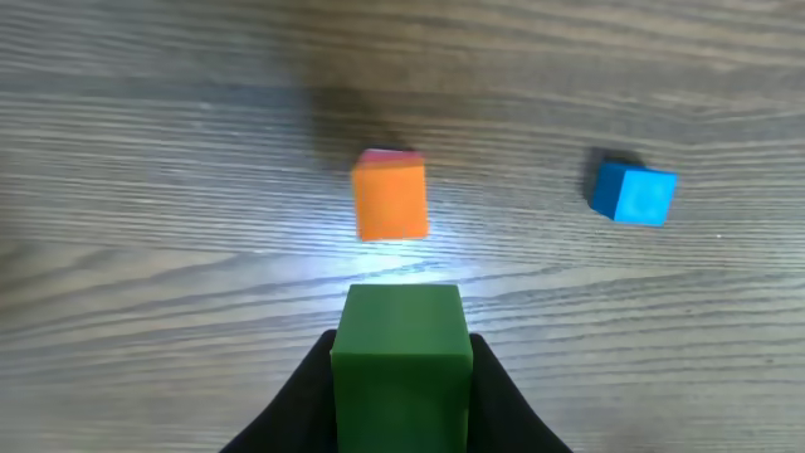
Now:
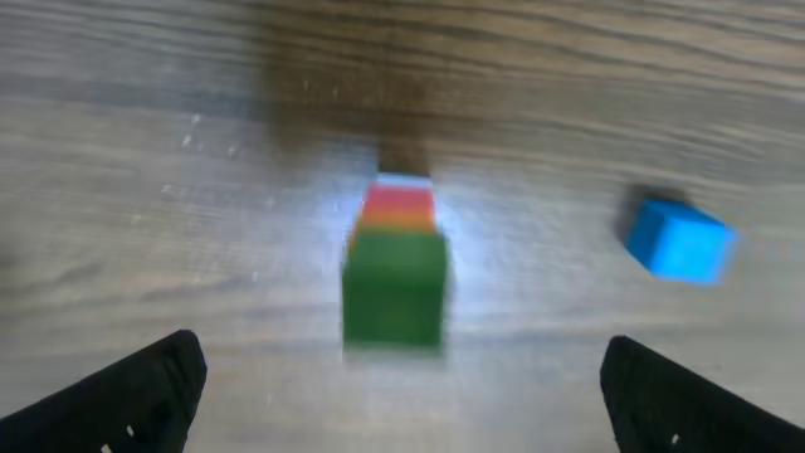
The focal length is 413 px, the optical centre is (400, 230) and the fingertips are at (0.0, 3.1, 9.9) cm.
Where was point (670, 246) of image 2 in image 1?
[630, 193]
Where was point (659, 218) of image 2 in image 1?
[618, 174]
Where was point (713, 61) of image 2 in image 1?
[643, 37]
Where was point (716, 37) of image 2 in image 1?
[642, 17]
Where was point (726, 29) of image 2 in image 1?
[650, 11]
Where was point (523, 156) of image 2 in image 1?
[493, 127]
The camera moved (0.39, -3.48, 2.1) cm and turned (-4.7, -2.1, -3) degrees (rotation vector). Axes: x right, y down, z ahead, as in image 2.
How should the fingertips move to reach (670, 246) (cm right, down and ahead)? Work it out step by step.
In image 1: (630, 193)
Lens distortion: small
With the camera's turn undone = (630, 193) rotated by (4.7, 2.1, 3) degrees = (655, 170)
Shift in y = 170 - 246 = -76 px
Pixels from centre = 170 - 230 = -60 px
Depth = (focal length * move down - pixels from centre * move ahead) / shift = (413 * (-3.48) - (-60) * 2.1) / (-76) = (-1437.24 - (-126)) / (-76) = -1311.24 / (-76) = 17.3 cm
Right of the camera = (x - centre x) * depth / focal length = (670 - 400) * 17.3 / 413 = 11.3 cm
Down from the camera = (y - centre y) * depth / focal length = (246 - 230) * 17.3 / 413 = 0.7 cm
From the fingertips = (right, down, depth) - fingertips = (11.3, 0.7, 17.3) - (0.0, 3.1, 9.9) = (11.3, -2.4, 7.4) cm
Would closing now pinch that exact spot? no
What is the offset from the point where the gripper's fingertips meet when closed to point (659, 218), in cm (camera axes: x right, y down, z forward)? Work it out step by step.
In image 1: (618, 174)
Lens distortion: small
With the camera's turn undone = (618, 174) rotated by (4.7, 2.1, 3) degrees = (645, 150)
Shift in y = 150 - 218 = -68 px
Pixels from centre = 150 - 230 = -80 px
Depth = (focal length * move down - pixels from centre * move ahead) / shift = (413 * (-3.48) - (-80) * 2.1) / (-68) = (-1437.24 - (-168)) / (-68) = -1269.24 / (-68) = 18.7 cm
Right of the camera = (x - centre x) * depth / focal length = (659 - 400) * 18.7 / 413 = 11.7 cm
Down from the camera = (y - centre y) * depth / focal length = (218 - 230) * 18.7 / 413 = -0.5 cm
From the fingertips = (right, down, depth) - fingertips = (11.7, -0.5, 18.7) - (0.0, 3.1, 9.9) = (11.7, -3.6, 8.8) cm
Would closing now pinch that exact spot? no
